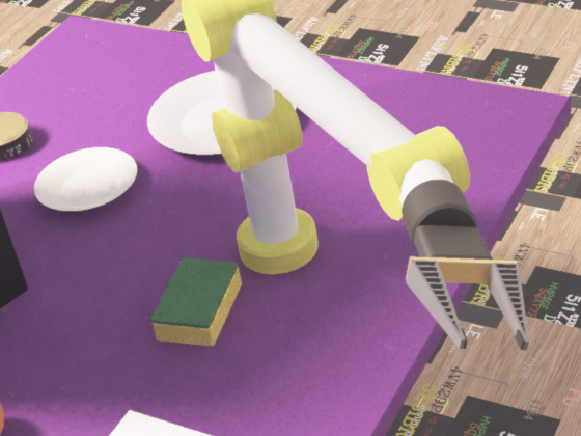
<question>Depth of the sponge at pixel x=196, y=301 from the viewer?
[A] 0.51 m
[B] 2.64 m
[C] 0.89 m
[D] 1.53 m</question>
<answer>D</answer>
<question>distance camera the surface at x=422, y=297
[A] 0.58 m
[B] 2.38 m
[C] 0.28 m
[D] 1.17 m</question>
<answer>D</answer>
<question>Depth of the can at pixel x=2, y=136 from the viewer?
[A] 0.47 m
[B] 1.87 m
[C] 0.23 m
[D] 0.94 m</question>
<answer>B</answer>
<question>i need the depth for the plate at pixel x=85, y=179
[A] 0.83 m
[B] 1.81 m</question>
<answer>B</answer>
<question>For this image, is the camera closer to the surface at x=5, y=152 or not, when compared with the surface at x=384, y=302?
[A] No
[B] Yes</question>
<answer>A</answer>
